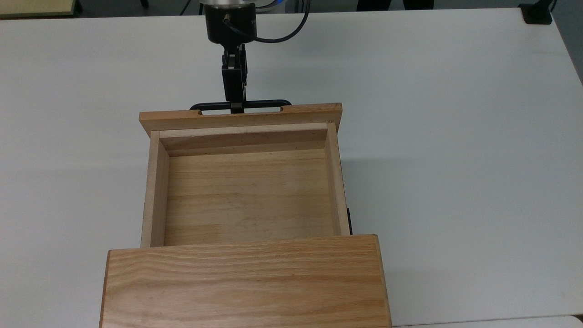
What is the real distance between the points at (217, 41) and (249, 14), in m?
0.062
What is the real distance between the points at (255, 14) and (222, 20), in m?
0.057
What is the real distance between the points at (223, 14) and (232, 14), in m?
0.013
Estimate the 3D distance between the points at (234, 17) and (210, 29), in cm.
4.5
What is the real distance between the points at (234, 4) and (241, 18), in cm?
2.1
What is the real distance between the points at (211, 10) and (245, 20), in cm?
5.0
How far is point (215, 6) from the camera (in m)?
0.579
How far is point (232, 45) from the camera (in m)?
0.594
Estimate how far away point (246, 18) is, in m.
0.584
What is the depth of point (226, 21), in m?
0.578
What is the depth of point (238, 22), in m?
0.581
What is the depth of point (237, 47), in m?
0.597
